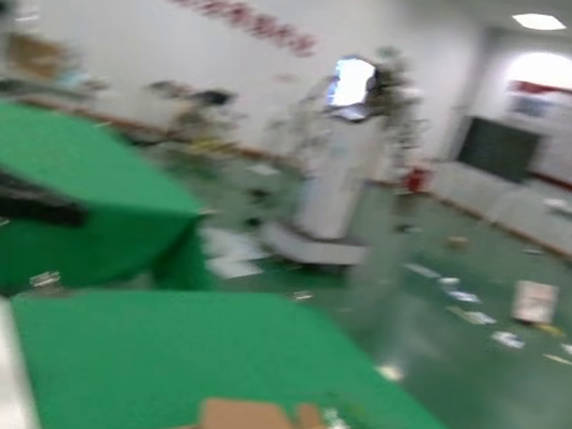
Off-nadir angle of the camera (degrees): 76
